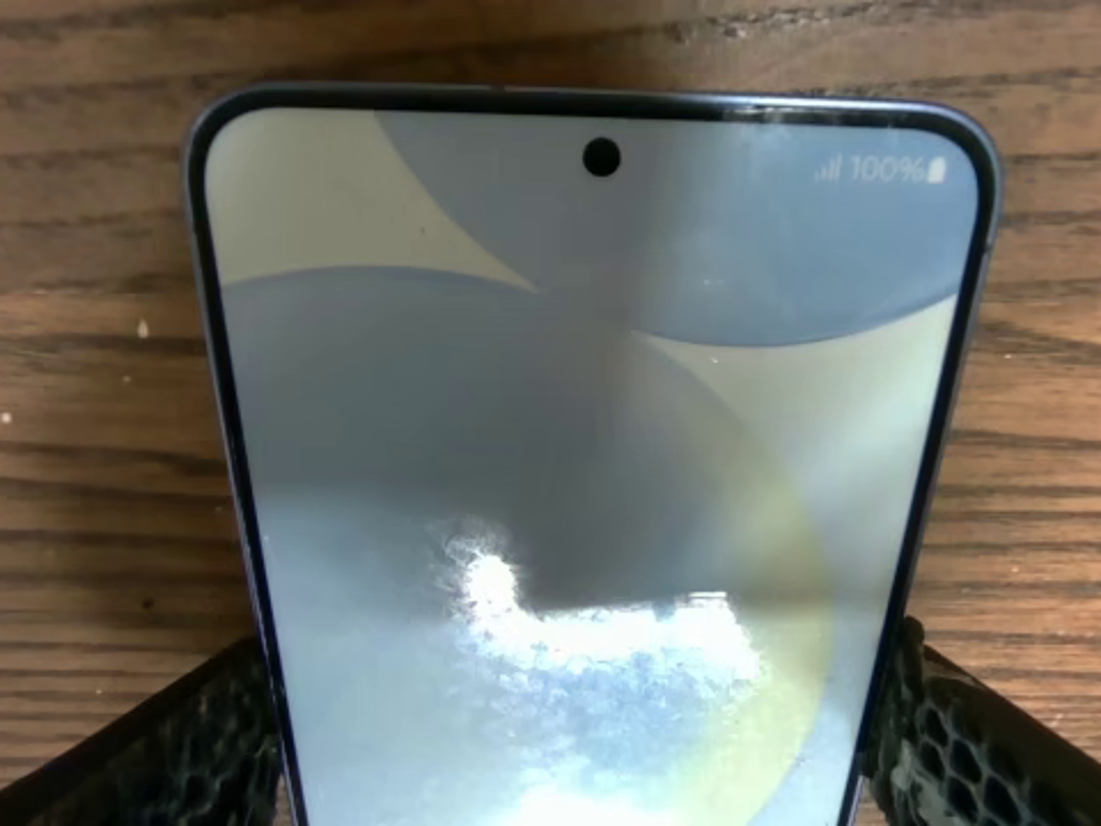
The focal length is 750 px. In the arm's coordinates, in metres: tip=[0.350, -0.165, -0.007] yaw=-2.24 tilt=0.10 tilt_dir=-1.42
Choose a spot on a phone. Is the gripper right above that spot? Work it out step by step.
Phone: pixel (590, 308)
Going straight down, the gripper lands at: (588, 679)
Error right in the picture ≈ -0.001 m
Error up in the picture ≈ 0.049 m
Picture right, in the arm's axes = (cos(yaw), sin(yaw)) = (cos(-2.24), sin(-2.24)) = (-0.620, -0.784)
Picture up, in the arm's axes = (-sin(yaw), cos(yaw)) = (0.784, -0.620)
Move = error right * picture right + error up * picture up = -0.001 * (-0.620, -0.784) + 0.049 * (0.784, -0.620) = (0.039, -0.030) m
Target = tip + move = (0.350, -0.165) + (0.039, -0.030) = (0.389, -0.195) m
Length of the move = sqrt(0.039^2 + (-0.030)^2) = 0.049 m
Lined up (within 0.02 m)? 0.049 >= 0.02, so no
